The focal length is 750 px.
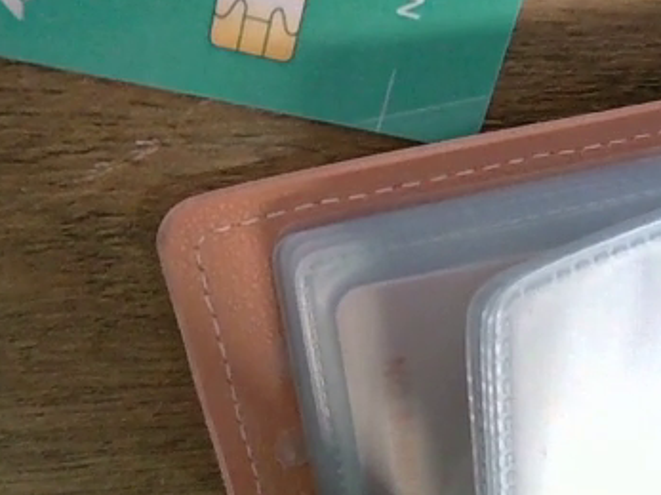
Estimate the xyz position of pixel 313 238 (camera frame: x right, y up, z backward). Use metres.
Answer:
(-0.002, 0.001, -0.080)

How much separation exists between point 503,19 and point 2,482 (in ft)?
0.250

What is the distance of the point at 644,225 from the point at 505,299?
1.8 centimetres

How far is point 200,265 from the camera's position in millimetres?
81

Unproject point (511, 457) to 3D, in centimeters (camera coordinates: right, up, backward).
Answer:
(2.1, -2.4, -8.4)

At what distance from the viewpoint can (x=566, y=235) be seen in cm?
8.2

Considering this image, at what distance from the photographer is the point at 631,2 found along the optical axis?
0.086m

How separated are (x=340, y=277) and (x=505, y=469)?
30 mm

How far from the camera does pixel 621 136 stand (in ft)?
0.291

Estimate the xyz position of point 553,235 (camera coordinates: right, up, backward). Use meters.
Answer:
(0.024, 0.001, -0.082)

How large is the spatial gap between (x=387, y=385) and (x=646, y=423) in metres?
0.033

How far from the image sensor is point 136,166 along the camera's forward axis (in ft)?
0.247

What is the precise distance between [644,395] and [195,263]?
0.054m

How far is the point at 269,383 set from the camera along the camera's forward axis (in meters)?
0.087

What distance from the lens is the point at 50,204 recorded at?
0.243 ft

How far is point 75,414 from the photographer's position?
84 millimetres

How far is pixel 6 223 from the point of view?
74 mm

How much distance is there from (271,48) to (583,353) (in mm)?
47
